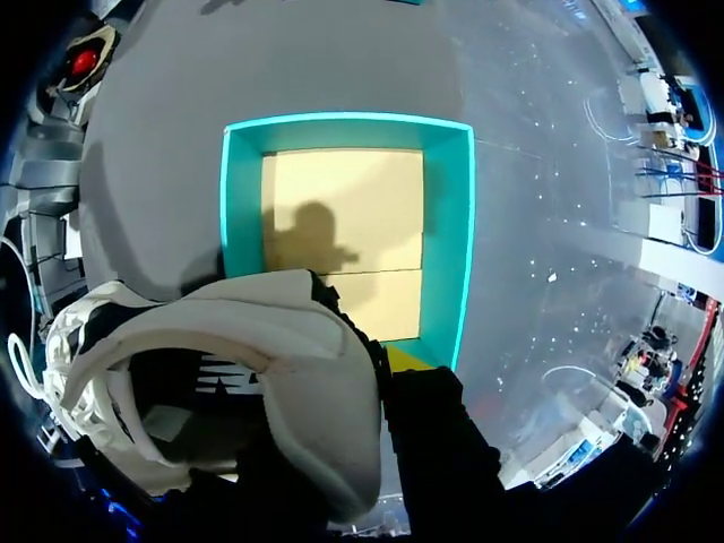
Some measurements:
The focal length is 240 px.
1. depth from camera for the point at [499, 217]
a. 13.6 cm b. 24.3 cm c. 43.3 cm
c
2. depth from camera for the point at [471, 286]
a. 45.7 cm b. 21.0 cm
a
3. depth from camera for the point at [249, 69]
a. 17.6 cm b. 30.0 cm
b
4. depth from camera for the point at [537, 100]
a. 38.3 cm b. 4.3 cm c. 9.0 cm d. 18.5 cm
a
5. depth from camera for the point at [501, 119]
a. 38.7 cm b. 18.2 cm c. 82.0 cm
a
